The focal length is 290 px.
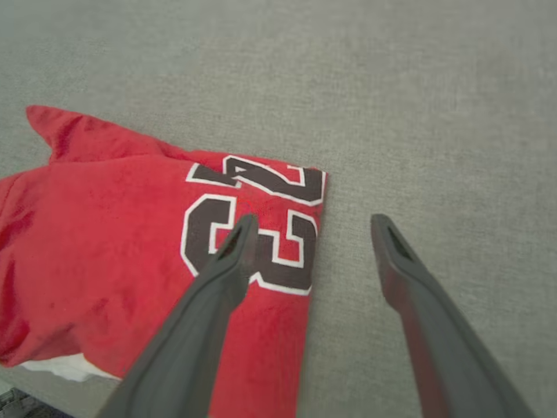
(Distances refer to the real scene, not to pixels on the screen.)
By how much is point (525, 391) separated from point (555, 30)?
0.273m

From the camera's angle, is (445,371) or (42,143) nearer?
(445,371)

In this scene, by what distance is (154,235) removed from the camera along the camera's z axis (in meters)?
0.167

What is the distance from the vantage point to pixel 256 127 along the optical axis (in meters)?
0.215

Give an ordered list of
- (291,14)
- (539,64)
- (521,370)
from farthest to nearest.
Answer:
(291,14) → (539,64) → (521,370)

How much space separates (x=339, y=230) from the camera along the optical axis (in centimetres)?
17.7

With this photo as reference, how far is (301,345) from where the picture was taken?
15.6 cm

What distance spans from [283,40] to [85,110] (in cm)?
18.3

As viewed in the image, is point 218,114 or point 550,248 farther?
point 218,114

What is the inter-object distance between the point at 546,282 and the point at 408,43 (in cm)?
19.9

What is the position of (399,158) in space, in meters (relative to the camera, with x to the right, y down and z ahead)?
(0.081, -0.034, 0.183)

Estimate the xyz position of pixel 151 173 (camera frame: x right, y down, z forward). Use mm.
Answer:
(-73, -21, 171)

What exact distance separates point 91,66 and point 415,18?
0.301 meters

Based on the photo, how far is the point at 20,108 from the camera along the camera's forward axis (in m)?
0.283

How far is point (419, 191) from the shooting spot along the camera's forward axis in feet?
0.567

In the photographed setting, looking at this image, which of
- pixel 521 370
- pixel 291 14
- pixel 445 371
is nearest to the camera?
pixel 445 371

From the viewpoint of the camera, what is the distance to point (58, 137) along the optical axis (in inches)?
8.02

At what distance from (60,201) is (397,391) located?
22.9 cm

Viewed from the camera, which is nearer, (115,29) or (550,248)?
(550,248)

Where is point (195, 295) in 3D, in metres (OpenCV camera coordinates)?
(-0.021, 0.023, 0.077)

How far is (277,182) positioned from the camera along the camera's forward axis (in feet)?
0.561

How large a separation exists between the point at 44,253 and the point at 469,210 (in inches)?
10.05

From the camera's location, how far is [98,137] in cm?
20.5
